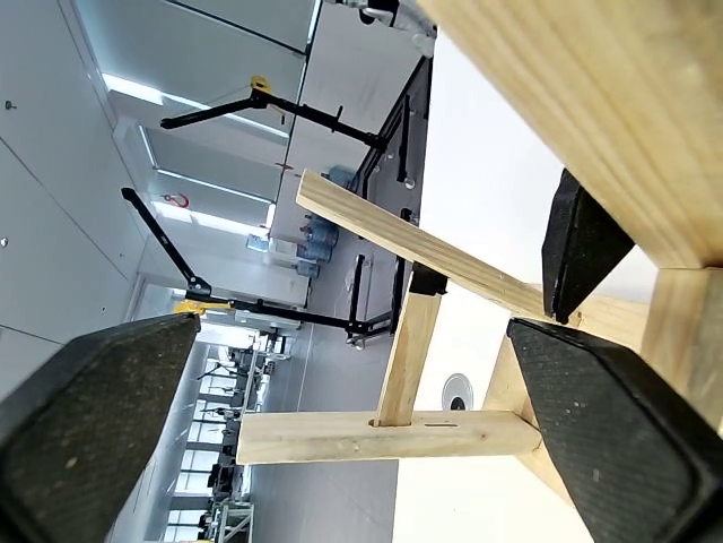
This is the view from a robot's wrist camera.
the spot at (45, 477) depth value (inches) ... 2.1
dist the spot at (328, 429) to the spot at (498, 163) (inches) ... 13.9
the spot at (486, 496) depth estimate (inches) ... 12.5
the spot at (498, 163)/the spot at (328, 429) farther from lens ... spot at (498, 163)
